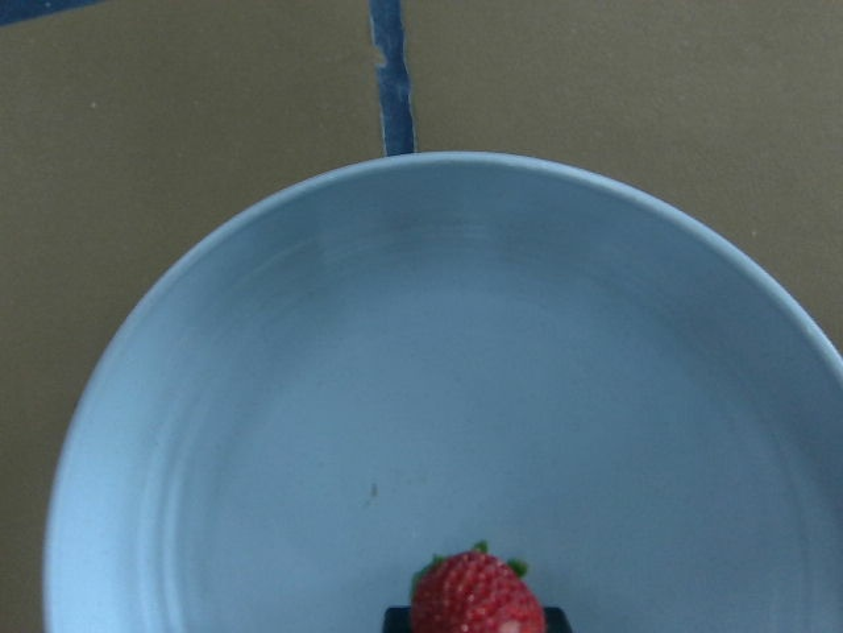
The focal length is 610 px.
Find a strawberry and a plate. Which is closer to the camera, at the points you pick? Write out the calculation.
Strawberry: at (469, 592), depth ≈ 12.8 cm
Plate: at (423, 355), depth ≈ 16.2 cm
Comparison: 12.8 < 16.2
Answer: strawberry
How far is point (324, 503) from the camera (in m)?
0.164
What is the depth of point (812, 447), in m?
0.133
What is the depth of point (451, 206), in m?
0.151
